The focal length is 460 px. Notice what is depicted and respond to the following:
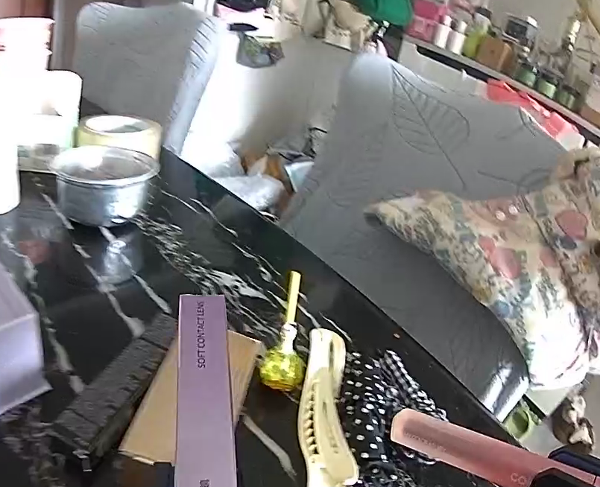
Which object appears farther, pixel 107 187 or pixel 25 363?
pixel 107 187

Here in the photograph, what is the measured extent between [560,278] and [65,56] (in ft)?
12.057

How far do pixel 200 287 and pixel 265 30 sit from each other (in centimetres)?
187.6

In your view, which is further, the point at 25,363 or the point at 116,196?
the point at 116,196

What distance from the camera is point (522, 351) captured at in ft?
1.385

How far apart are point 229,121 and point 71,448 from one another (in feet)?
7.221

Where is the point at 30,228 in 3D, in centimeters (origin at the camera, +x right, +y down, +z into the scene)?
(-23.8, -2.4, 36.2)

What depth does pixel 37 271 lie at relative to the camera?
313 millimetres

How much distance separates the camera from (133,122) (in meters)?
0.539

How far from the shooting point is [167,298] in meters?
0.328

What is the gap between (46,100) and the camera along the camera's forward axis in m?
0.438

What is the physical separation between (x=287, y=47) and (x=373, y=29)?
0.567 meters

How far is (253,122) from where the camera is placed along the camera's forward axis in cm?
234.7

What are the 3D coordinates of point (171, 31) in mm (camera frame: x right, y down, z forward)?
(-195, -377, 712)

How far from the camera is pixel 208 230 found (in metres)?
0.435

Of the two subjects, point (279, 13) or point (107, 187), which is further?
point (279, 13)

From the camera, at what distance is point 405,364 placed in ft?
1.136

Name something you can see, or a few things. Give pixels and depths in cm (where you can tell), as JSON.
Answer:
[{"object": "green lollipop", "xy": [280, 365], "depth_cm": 26.9}, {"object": "pink comb", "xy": [470, 450], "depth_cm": 15.7}, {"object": "black strip", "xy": [121, 392], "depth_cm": 21.9}, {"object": "metal bowl", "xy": [100, 182]}, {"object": "tan box", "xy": [171, 406]}]
